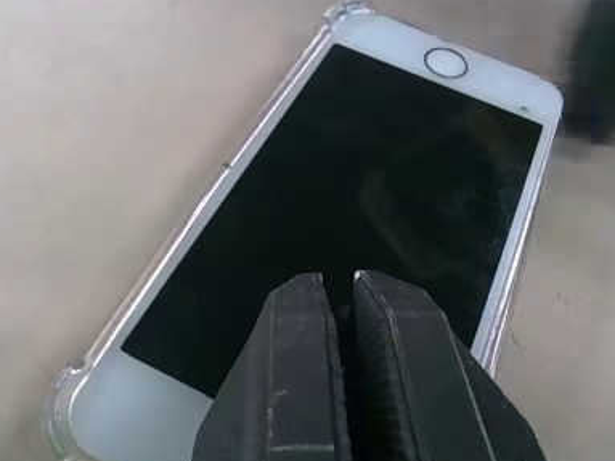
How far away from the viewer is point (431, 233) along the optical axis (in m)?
0.121

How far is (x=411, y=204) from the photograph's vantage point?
12.4 cm

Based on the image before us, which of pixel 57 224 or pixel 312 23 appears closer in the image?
pixel 57 224

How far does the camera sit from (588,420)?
0.100 metres

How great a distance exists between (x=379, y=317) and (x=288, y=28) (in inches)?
3.56

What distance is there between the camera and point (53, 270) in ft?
0.341

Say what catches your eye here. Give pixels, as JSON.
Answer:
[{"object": "clear plastic phone case", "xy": [69, 399]}]

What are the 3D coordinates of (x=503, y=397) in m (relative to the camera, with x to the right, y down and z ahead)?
(0.021, 0.018, 0.067)

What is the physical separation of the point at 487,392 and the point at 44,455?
0.061 metres

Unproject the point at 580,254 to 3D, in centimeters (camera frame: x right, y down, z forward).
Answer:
(5.1, 0.5, 12.1)

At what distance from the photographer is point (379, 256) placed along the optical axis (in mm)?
115

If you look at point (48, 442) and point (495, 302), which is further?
point (495, 302)

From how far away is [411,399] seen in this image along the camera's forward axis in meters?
0.065

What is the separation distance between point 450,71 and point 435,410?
0.103 metres

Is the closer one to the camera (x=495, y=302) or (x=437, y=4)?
(x=495, y=302)

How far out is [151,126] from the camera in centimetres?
12.6

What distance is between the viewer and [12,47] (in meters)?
0.134

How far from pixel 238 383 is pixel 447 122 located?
86 mm
